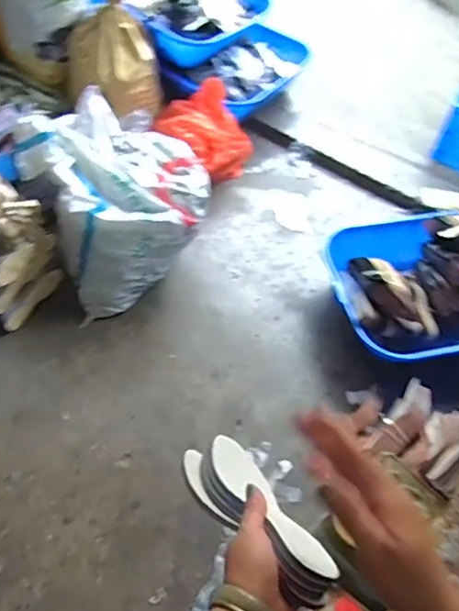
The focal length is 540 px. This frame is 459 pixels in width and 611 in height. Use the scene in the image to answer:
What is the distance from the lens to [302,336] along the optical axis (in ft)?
5.839

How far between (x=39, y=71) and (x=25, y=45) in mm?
97

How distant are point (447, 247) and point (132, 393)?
1.039 meters

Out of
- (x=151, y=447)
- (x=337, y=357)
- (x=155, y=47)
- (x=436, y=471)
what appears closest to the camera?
(x=436, y=471)

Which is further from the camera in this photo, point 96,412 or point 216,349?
point 216,349

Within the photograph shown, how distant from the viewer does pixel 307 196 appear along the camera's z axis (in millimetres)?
2198

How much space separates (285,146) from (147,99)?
586 mm

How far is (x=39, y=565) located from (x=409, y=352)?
110.9cm

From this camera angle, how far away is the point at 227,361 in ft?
5.678

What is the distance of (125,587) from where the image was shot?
4.169 ft

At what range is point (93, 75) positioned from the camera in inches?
79.52

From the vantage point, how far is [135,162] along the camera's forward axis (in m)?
1.661

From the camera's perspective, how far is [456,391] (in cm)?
156.4

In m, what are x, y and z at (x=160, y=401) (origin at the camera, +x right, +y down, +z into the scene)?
(-0.200, 0.276, 1.562)

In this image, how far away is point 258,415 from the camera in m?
1.511

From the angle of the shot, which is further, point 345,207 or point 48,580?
point 345,207

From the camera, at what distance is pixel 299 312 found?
1800mm

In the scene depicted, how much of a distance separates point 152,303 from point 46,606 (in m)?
0.898

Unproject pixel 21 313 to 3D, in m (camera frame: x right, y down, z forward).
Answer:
(-0.632, 0.024, 1.629)

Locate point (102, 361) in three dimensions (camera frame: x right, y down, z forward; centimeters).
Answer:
(-37.8, 16.8, 160.5)

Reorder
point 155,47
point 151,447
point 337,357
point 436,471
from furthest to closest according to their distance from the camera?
point 155,47
point 337,357
point 151,447
point 436,471

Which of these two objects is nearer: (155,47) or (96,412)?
(96,412)

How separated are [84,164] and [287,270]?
761 millimetres
